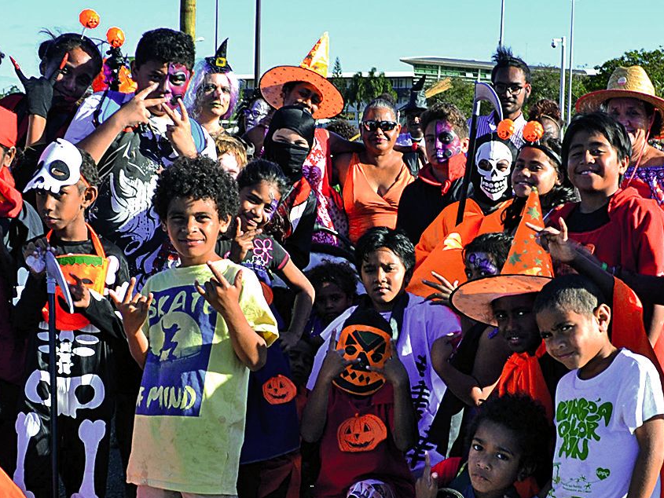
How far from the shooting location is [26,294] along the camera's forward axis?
4.43m

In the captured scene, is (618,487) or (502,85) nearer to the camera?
(618,487)

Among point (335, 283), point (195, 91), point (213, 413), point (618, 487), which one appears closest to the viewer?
point (618, 487)

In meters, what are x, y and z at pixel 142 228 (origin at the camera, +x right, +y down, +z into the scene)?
(-0.88, -0.09, 5.18)

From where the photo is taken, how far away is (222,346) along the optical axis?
13.1 ft

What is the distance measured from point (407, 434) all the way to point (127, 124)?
1.81 m

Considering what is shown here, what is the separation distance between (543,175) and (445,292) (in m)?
0.69

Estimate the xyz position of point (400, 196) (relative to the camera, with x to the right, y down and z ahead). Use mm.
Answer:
(373, -279, 5905)

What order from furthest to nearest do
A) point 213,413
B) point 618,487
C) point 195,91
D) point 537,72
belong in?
point 537,72
point 195,91
point 213,413
point 618,487

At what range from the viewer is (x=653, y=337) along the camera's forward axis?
3761 mm

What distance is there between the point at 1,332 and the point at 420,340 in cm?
170

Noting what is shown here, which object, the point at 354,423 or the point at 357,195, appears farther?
the point at 357,195

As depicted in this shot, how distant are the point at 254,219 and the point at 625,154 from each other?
1690mm

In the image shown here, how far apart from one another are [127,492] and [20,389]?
103 cm

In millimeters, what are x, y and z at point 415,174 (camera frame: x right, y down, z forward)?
(500, -438, 6512)

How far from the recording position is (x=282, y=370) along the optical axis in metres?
4.51

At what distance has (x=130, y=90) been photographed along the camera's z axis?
5462 millimetres

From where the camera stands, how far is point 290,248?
5.65 metres

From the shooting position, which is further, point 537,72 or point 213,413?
point 537,72

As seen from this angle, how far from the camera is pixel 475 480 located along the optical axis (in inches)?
143

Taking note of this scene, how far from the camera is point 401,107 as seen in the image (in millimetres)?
8200

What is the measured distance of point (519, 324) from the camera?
3.92 metres

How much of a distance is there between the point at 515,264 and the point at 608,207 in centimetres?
49
